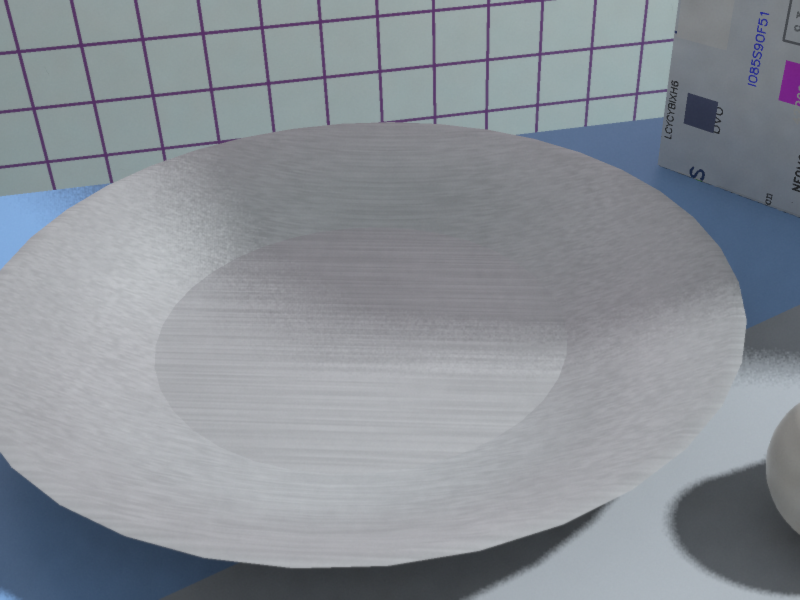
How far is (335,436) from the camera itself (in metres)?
0.24

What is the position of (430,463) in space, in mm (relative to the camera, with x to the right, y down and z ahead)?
(7, 38, 227)

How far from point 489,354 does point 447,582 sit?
0.241ft

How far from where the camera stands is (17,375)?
23.7cm

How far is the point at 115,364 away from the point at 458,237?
0.11m

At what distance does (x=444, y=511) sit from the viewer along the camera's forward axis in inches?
7.88

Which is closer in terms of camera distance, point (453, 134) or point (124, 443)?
point (124, 443)

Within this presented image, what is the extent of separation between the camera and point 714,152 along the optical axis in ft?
1.12

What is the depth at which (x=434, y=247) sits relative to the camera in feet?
1.01

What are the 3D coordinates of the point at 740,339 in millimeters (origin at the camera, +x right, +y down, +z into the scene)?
(81, 9, 233)

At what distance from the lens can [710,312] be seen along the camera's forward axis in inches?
9.72

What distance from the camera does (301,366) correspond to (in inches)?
10.21

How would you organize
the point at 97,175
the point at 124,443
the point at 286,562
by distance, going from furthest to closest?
1. the point at 97,175
2. the point at 124,443
3. the point at 286,562

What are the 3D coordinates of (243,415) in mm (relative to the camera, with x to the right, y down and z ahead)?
(-39, 29, 244)

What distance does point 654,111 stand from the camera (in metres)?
0.62

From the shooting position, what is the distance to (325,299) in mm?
285

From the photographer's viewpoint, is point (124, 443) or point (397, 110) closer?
point (124, 443)

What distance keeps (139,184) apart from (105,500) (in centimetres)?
14.1

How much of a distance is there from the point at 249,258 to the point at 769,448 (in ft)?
0.54

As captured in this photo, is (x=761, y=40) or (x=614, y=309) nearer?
(x=614, y=309)

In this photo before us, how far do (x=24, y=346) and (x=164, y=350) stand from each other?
3.6 cm

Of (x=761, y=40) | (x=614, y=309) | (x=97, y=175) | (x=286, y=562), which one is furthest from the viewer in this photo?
(x=97, y=175)

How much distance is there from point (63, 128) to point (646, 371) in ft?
1.37
